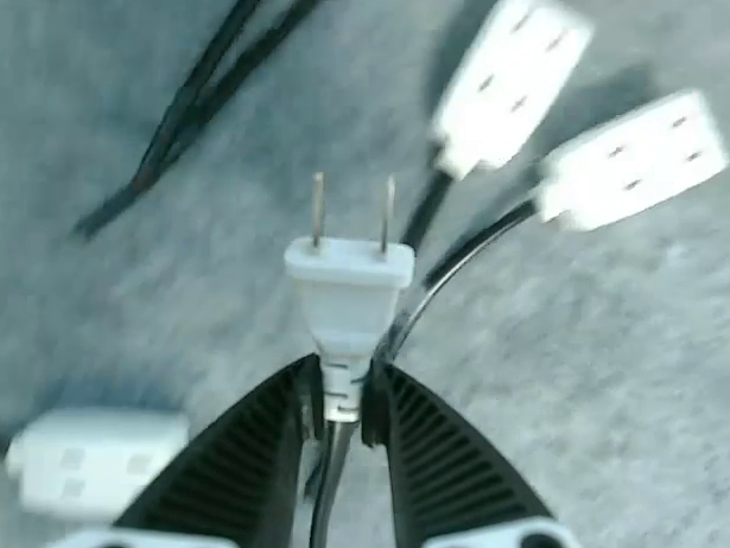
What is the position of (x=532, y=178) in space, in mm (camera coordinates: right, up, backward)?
(60, 34, -190)

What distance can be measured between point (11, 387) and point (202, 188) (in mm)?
98

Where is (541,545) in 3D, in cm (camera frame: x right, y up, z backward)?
(2.4, -3.7, -7.3)

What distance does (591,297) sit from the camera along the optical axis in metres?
0.20

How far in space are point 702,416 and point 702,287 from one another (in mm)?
50

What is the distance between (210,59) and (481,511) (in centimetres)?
16.3

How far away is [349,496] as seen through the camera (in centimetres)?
20.0

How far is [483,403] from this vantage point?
0.20 m

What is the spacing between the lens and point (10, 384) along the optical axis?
7.64 inches

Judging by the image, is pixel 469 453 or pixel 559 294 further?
pixel 559 294

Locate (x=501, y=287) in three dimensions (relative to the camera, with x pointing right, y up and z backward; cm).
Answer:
(5.0, -0.5, -19.4)

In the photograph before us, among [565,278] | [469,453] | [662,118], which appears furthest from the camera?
[565,278]

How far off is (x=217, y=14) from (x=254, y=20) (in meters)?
0.01

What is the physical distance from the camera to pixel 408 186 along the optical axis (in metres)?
0.19

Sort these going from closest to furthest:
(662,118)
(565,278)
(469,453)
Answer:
1. (469,453)
2. (662,118)
3. (565,278)

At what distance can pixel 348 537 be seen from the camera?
0.20 metres

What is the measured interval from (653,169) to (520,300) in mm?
62

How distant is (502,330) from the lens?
0.20 m

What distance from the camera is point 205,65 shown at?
0.18 m

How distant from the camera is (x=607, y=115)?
18.9 cm

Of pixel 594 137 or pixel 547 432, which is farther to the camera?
pixel 547 432

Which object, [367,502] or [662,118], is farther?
[367,502]

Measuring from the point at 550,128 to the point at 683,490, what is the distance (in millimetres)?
147
